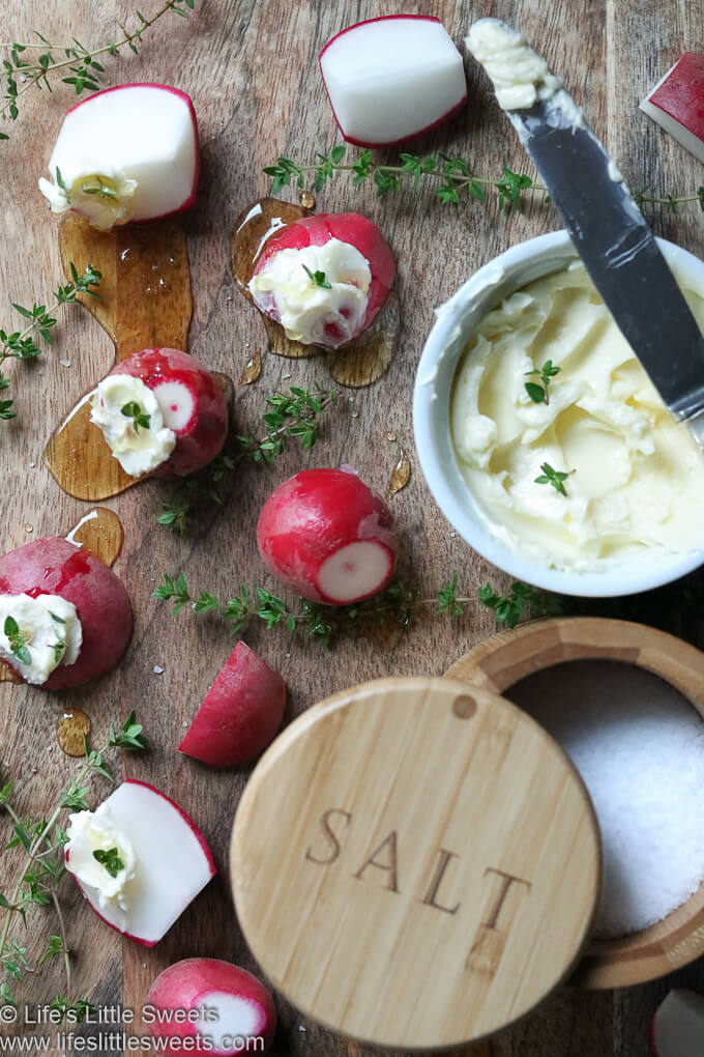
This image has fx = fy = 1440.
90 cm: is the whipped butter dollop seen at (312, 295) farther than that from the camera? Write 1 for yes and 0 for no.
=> 0
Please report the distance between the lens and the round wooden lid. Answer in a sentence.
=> By my estimate, the round wooden lid is 31.2 cm from the camera.
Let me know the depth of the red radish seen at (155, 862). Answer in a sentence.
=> Seen from the camera, the red radish seen at (155, 862) lies at a depth of 37.2 cm.
